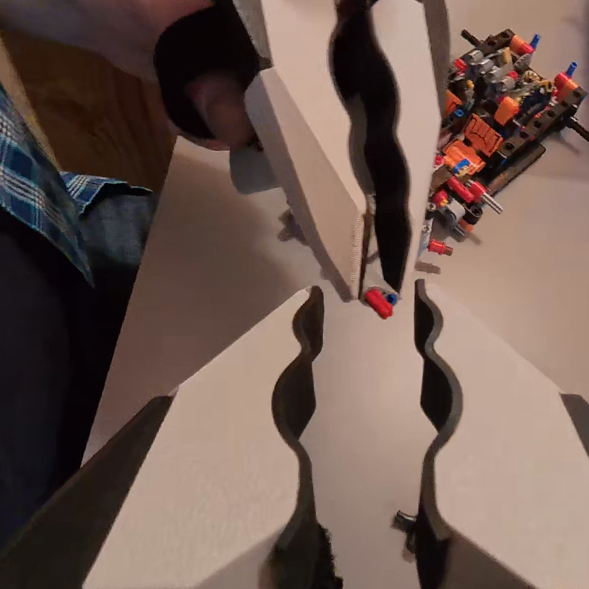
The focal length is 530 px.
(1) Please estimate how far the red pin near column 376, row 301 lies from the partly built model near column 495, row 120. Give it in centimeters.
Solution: 21.2 centimeters
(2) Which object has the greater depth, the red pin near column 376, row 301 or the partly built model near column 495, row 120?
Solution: the partly built model
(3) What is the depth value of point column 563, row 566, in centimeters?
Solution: 5.9 centimeters
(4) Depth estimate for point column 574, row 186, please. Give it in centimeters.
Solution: 33.2 centimeters
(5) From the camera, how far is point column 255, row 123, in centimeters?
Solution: 15.5 centimeters
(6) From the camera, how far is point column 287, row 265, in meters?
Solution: 0.290 meters
